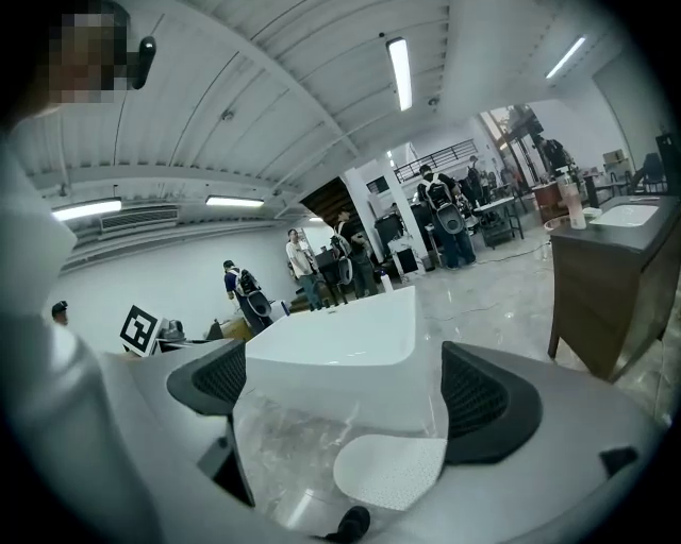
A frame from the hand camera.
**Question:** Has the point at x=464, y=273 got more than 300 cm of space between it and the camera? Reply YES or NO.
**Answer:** NO

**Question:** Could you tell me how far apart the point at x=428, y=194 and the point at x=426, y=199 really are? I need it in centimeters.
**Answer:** 12.9 cm

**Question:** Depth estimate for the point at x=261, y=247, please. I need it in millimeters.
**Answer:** 4113 mm

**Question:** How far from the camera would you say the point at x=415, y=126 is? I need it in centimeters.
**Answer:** 235.5 cm

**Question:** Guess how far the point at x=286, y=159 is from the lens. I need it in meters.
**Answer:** 2.437 m

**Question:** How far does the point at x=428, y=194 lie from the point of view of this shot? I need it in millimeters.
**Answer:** 2030 mm

